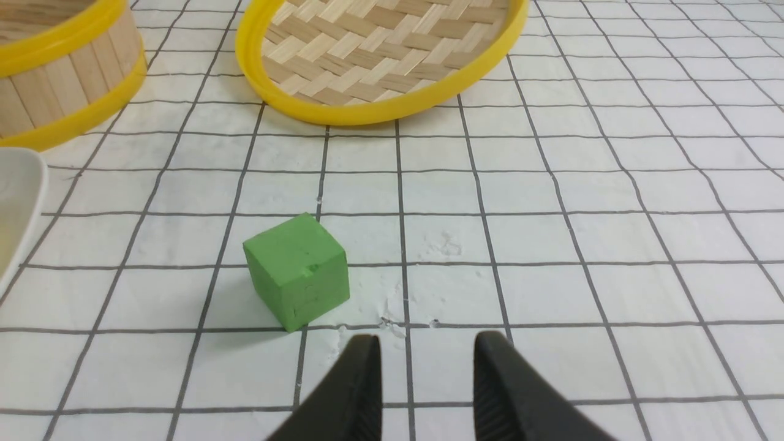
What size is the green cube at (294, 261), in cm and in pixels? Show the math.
Real size ≈ 4.7 cm
Endpoints: (274, 227), (324, 312)
Size in the image = √((324 - 274)² + (312 - 227)²) = 99 px
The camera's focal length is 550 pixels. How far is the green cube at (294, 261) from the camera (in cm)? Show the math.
Distance from the camera = focal length · real size / size in the image = 550 · 4.7 / 99 = 26.1 cm
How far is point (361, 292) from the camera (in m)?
0.278
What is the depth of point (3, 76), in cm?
32.0
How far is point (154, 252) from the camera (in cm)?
29.5
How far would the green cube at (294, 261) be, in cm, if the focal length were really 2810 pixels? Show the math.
Distance from the camera = focal length · real size / size in the image = 2810 · 4.7 / 99 = 133.4 cm
